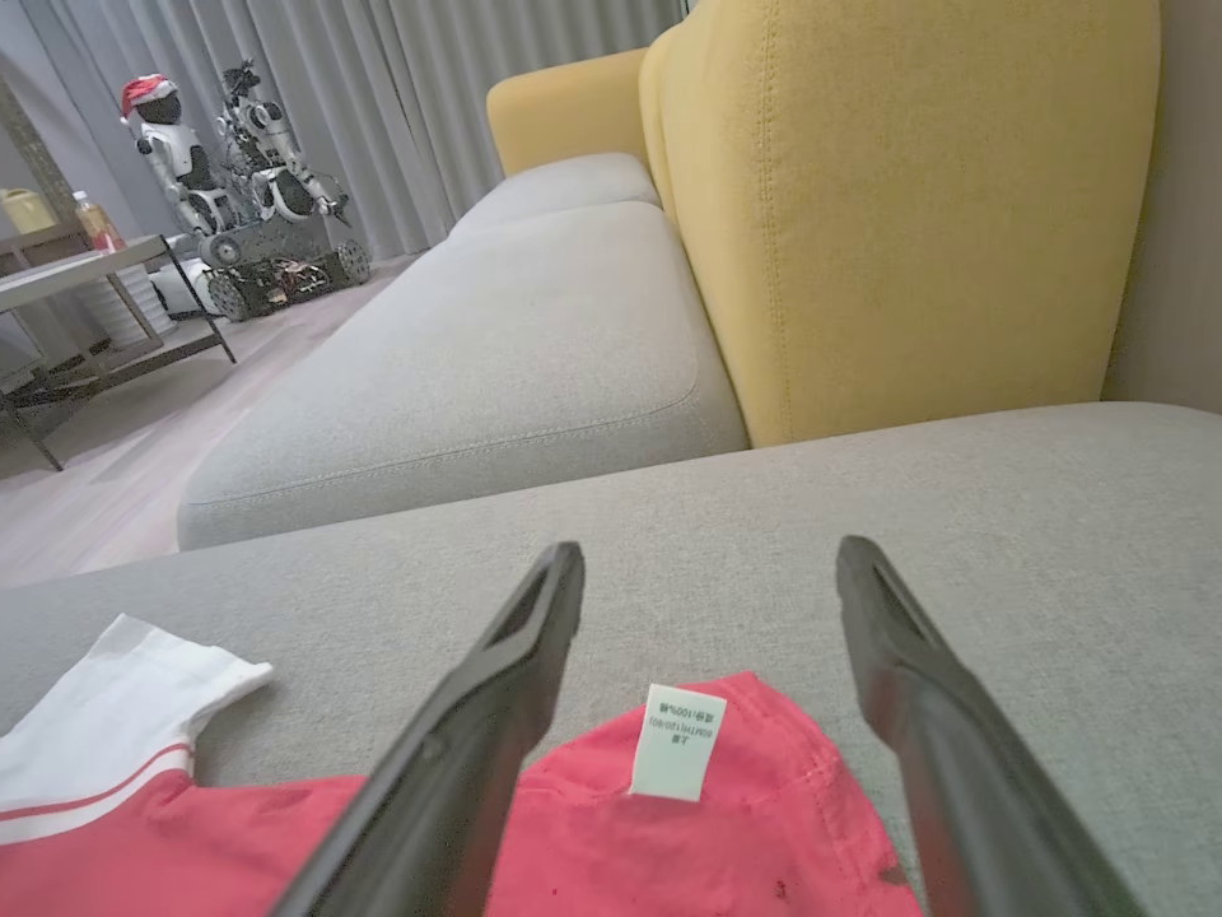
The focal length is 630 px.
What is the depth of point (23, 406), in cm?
213.6
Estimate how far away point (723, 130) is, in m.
0.450
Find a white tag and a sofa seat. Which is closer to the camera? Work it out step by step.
White tag: at (680, 715), depth ~ 19.4 cm
Sofa seat: at (522, 373), depth ~ 61.9 cm
Compare the depths: 19.4 < 61.9
Closer to the camera: white tag
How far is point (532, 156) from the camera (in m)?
2.480
